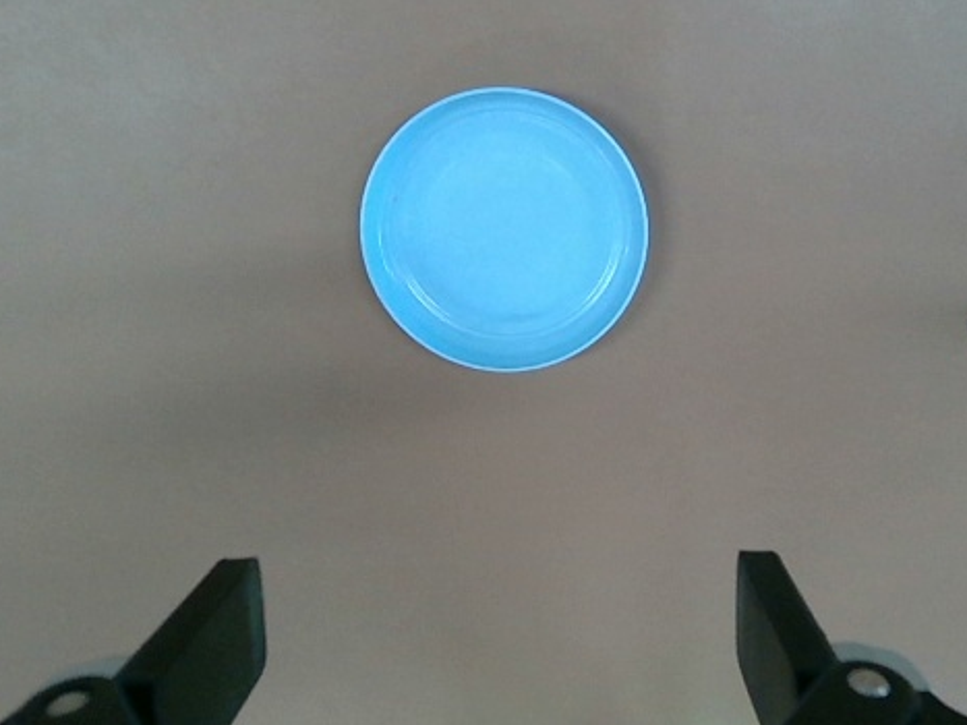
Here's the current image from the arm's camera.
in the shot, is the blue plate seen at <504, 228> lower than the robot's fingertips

No.

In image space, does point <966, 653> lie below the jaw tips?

Yes.

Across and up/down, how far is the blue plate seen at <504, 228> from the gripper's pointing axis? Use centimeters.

2.6 cm left and 5.5 cm up.

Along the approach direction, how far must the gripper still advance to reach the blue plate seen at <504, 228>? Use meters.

0.410 m.

